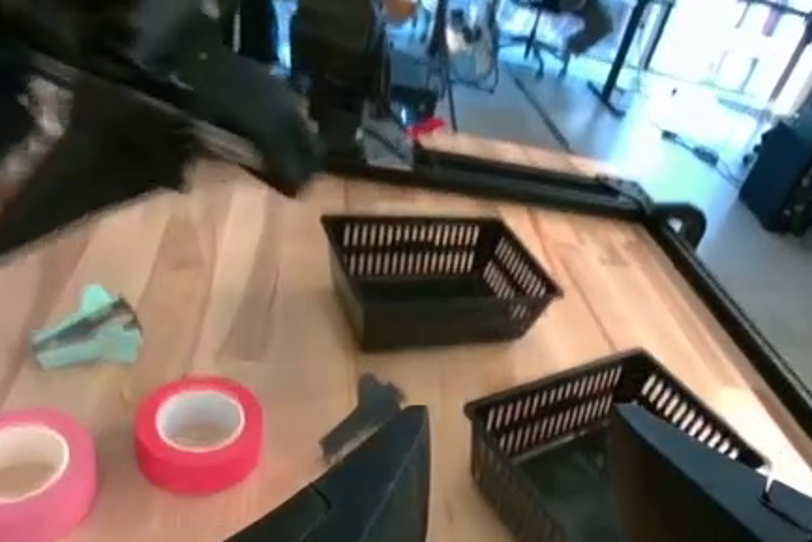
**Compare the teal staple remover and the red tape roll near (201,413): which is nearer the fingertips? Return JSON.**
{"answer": "red tape roll"}

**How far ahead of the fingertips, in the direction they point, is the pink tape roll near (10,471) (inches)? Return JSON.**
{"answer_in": 5.9}

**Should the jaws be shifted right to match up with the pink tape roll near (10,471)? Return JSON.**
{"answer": false}

